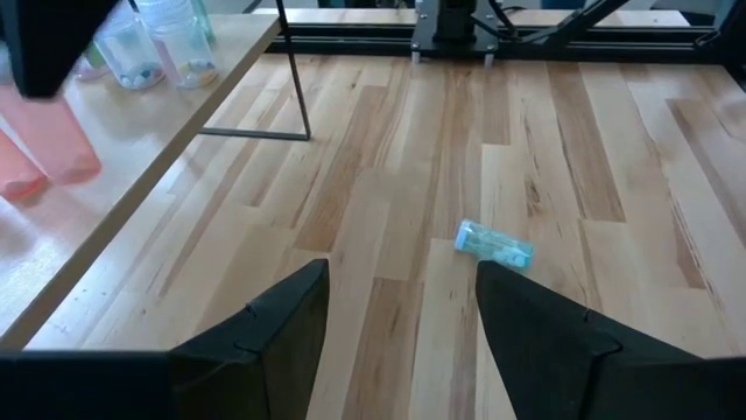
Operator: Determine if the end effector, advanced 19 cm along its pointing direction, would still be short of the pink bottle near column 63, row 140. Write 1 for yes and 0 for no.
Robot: 0
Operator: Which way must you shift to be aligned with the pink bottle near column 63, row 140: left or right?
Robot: It's left for the pink bottle near column 63, row 140.
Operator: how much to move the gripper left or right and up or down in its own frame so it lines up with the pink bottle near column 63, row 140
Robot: Go 17.8 cm left and 2.4 cm up.
